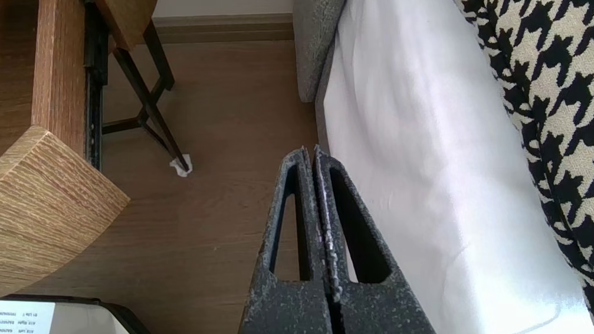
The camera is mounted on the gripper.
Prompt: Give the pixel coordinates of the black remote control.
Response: Not found.

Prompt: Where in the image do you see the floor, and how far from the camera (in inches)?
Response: [223, 105], 37.0 inches

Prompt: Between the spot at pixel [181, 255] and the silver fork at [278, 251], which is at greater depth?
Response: Can't see any silver fork.

